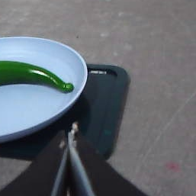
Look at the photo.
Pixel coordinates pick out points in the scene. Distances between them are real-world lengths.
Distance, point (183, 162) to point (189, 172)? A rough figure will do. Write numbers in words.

Twelve millimetres

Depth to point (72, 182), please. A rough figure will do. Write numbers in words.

One hundred sixteen millimetres

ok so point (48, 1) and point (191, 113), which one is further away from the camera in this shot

Point (48, 1)

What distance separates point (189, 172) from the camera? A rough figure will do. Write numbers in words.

Two hundred ninety-one millimetres

